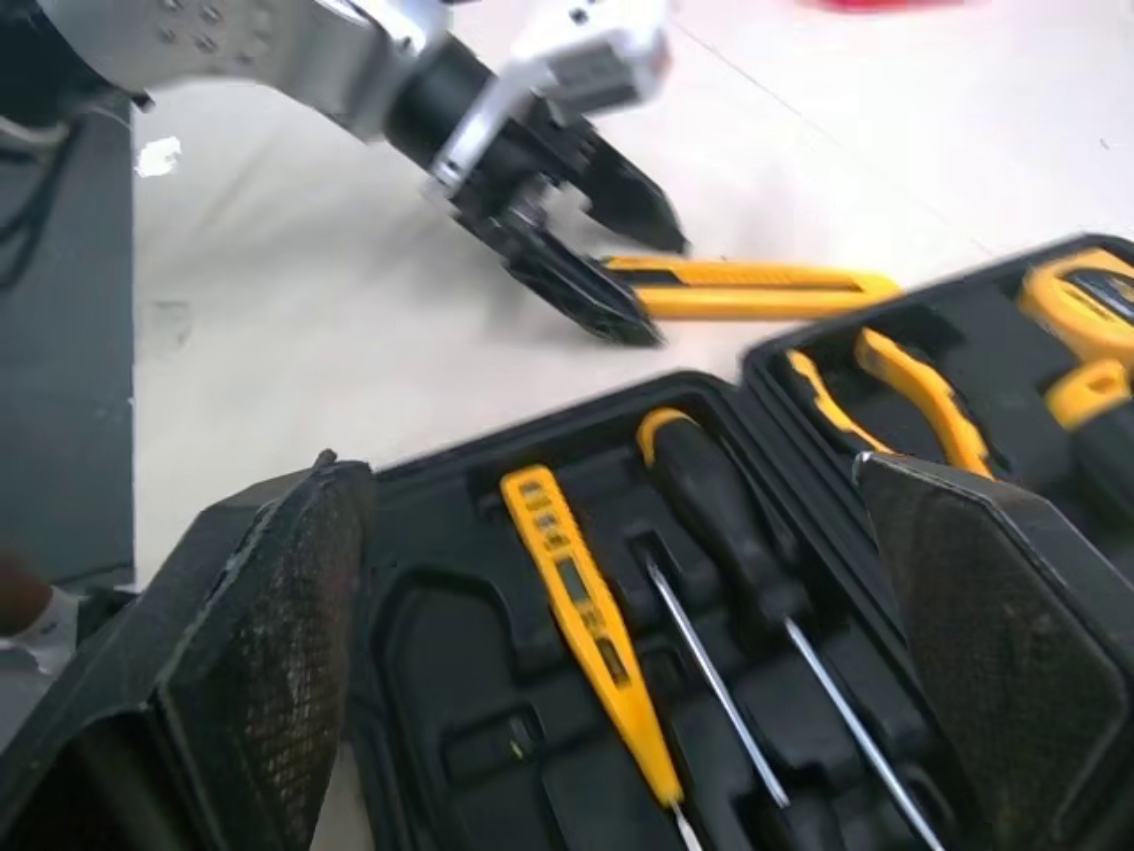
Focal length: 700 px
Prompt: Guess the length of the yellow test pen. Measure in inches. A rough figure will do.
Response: approx. 4 inches

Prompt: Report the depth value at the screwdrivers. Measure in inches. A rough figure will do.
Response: approx. 9 inches

